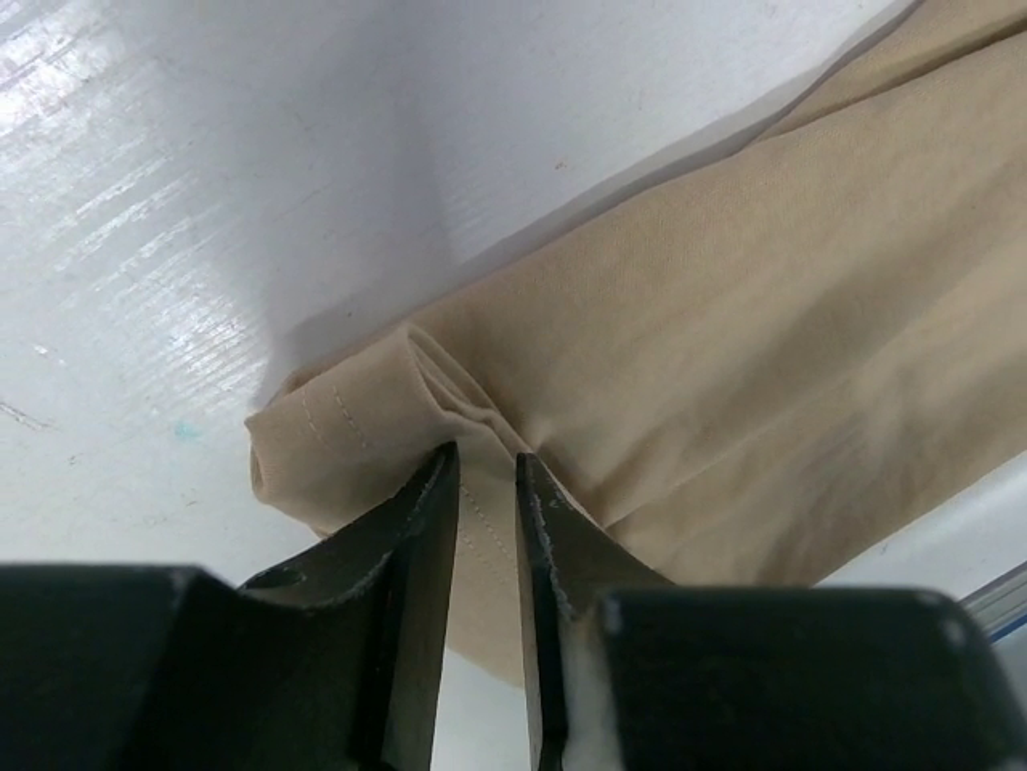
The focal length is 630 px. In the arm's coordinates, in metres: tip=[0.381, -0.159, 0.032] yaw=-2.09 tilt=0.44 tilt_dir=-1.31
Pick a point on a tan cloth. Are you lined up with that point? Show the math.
Tan cloth: pixel (764, 362)
Spot straight below the gripper: (483, 457)
Error right in the image ≈ 0.081 m
Error up in the image ≈ 0.009 m
Image right, in the arm's axes = (cos(yaw), sin(yaw)) = (cos(-2.09), sin(-2.09)) = (-0.496, -0.868)
Image up, in the arm's axes = (-sin(yaw), cos(yaw)) = (0.868, -0.496)
Move = error right × image right + error up × image up = 0.081 × (-0.496, -0.868) + 0.009 × (0.868, -0.496) = (-0.032, -0.075) m
Target = tip + move = (0.381, -0.159) + (-0.032, -0.075) = (0.349, -0.234) m
Length of the move = √((-0.032)² + (-0.075)²) = 0.082 m
Lined up (within 0.02 m)? 0.082 ≥ 0.02, so no
